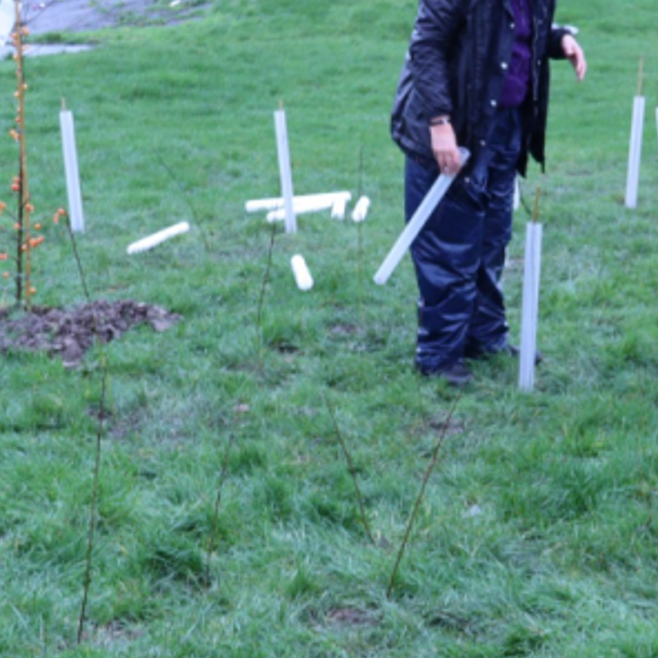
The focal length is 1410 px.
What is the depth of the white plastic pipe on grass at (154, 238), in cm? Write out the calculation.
Endpoints: (126, 253), (189, 223)
Physical size ≈ 43.8 cm
Size in pixels = sqrt((189 - 126)^2 + (253 - 223)^2) = 70 px
Distance = focal length * physical size / size in pixels = 1410 * 43.8 / 70 = 882.3 cm
